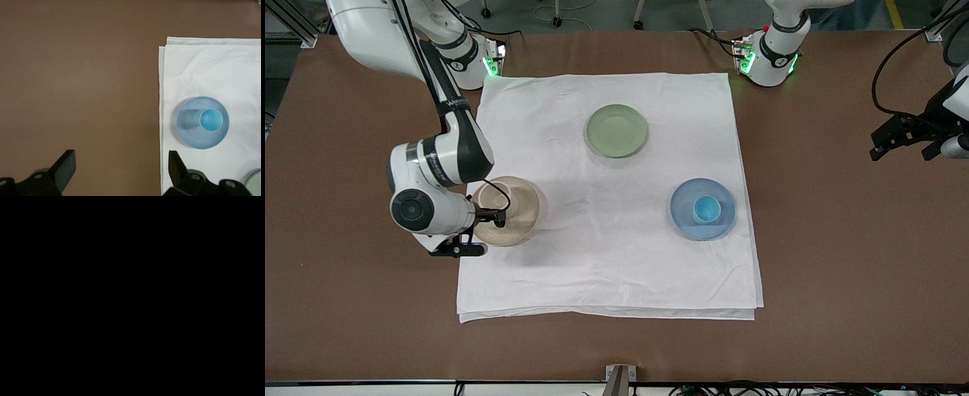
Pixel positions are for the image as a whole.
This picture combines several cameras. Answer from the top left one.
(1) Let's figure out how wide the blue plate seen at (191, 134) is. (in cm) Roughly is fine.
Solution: Approximately 20 cm.
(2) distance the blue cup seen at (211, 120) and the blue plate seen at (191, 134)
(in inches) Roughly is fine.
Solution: Approximately 4 in.
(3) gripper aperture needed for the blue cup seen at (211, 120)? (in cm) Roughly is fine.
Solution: Approximately 9 cm.
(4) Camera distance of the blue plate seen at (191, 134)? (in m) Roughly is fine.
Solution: Approximately 0.60 m.
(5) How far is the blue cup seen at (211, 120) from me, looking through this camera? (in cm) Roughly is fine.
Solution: Approximately 56 cm.
